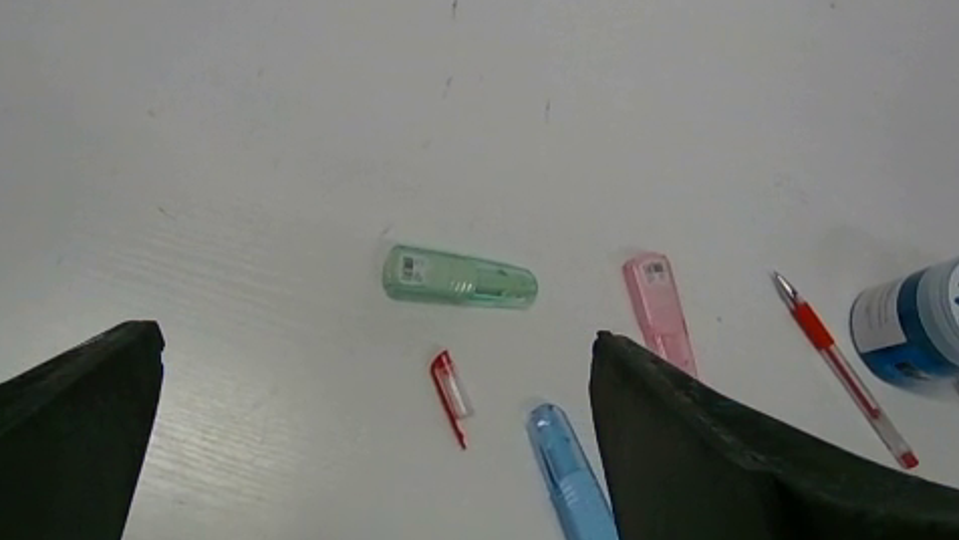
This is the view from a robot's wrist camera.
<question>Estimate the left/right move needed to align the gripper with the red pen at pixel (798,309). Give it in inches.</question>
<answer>Right 9.6 in</answer>
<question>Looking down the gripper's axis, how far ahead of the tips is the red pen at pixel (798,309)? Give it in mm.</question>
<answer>197 mm</answer>
